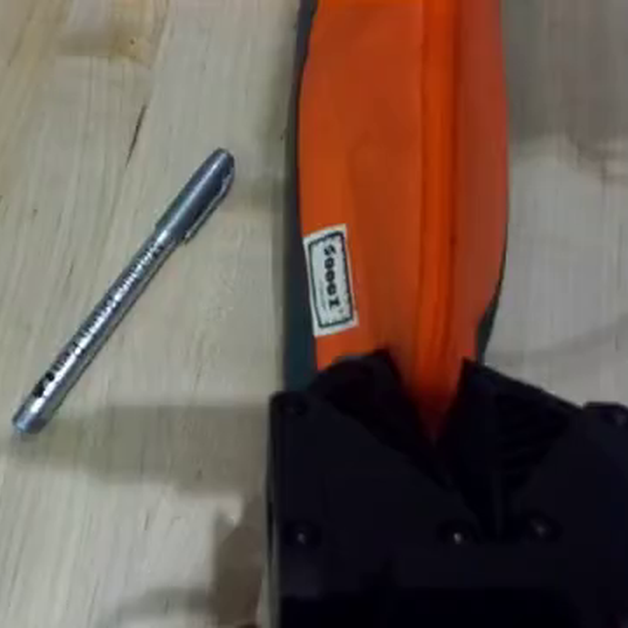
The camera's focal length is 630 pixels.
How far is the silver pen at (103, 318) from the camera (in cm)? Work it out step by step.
Physical span ≈ 14.2 cm
Endpoints: (17, 429), (231, 156)
Apparent span = sqrt((231 - 17)^2 + (429 - 156)^2) = 347 px
Depth = focal length * physical span / apparent span = 630 * 14.2 / 347 = 25.8 cm
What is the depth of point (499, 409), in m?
0.155
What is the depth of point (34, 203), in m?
0.276
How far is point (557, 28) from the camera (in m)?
0.306
